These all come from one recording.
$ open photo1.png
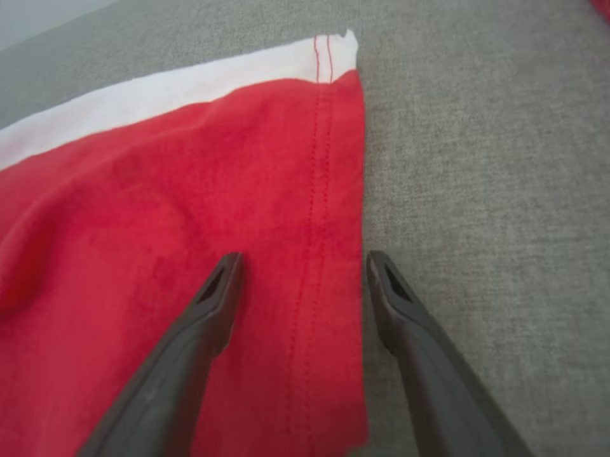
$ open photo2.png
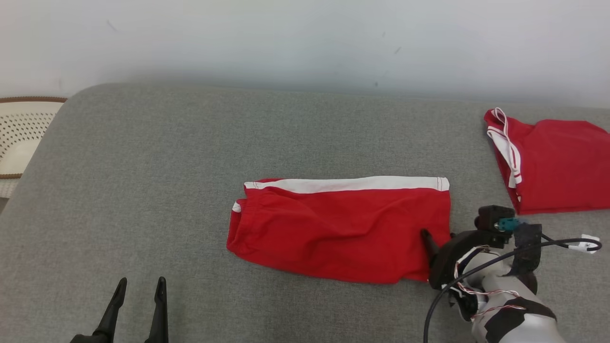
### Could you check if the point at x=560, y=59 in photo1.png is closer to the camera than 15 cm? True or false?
true

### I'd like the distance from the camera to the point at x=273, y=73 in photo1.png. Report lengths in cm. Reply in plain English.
Maybe 12.9 cm.

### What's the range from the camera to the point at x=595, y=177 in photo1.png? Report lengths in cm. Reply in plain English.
That's 7.5 cm.

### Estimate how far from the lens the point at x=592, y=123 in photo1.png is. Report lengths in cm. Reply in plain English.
Depth: 8.0 cm.

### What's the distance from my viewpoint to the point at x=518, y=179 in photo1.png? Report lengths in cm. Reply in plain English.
Estimated at 7.9 cm.

